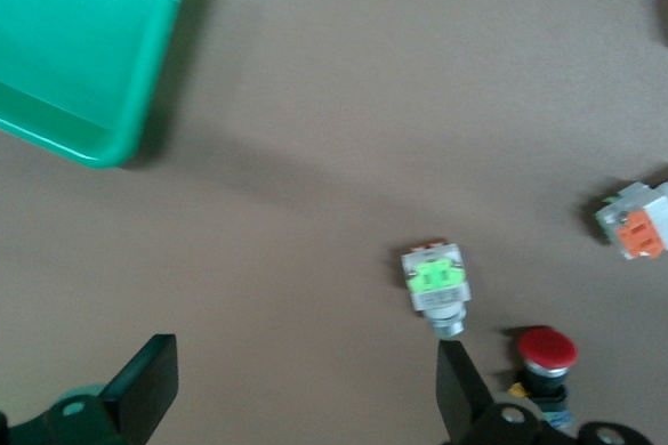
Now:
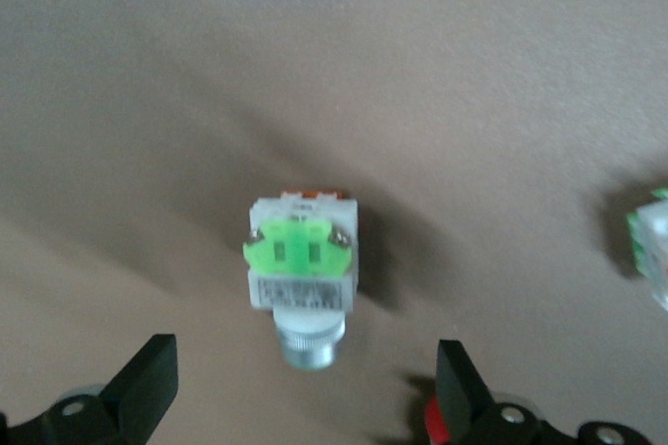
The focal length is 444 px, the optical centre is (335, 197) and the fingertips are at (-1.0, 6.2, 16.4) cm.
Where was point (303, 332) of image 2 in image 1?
[443, 318]
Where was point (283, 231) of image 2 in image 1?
[427, 268]
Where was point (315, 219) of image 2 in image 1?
[441, 259]
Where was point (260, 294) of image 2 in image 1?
[421, 303]
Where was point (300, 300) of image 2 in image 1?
[442, 300]
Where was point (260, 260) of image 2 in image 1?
[418, 286]
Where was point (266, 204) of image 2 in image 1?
[409, 257]
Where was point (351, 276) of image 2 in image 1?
[466, 282]
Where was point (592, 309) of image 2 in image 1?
[591, 266]
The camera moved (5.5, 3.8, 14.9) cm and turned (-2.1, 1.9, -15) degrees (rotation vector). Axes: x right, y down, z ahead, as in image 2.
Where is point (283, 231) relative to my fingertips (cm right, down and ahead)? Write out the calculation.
Same point in image 1: (427, 268)
Lens distortion: small
Corrected for the turn = (427, 268) rotated by (2.1, -1.9, 15) degrees = (392, 270)
Shift in x = 392 - 283 = 109 px
Pixels from centre = 392 - 335 = 57 px
Depth = (focal length * move right - pixels from centre * move ahead) / shift = (444 * 5.5 - 57 * 14.9) / 109 = (2442 - 849.3) / 109 = 1592.7 / 109 = 14.6 cm
Right of the camera = (x - centre x) * depth / focal length = (283 - 335) * 14.6 / 444 = -1.7 cm
Down from the camera = (y - centre y) * depth / focal length = (231 - 197) * 14.6 / 444 = 1.1 cm
From the fingertips = (right, down, depth) - fingertips = (-1.7, 1.1, 14.6) - (-1.0, 6.2, 16.4) = (-0.7, -5.1, -1.8) cm
Would closing now pinch that exact spot? no
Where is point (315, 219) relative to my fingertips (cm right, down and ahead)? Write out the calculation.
Same point in image 1: (441, 259)
Lens distortion: small
Corrected for the turn = (441, 259) rotated by (2.1, -1.9, 15) degrees = (408, 265)
Shift in x = 408 - 315 = 93 px
Pixels from centre = 408 - 335 = 73 px
Depth = (focal length * move right - pixels from centre * move ahead) / shift = (444 * 5.5 - 73 * 14.9) / 93 = (2442 - 1087.7) / 93 = 1354.3 / 93 = 14.6 cm
Right of the camera = (x - centre x) * depth / focal length = (315 - 335) * 14.6 / 444 = -0.7 cm
Down from the camera = (y - centre y) * depth / focal length = (219 - 197) * 14.6 / 444 = 0.7 cm
From the fingertips = (right, down, depth) - fingertips = (-0.7, 0.7, 14.6) - (-1.0, 6.2, 16.4) = (0.3, -5.5, -1.8) cm
Would closing now pinch that exact spot? no
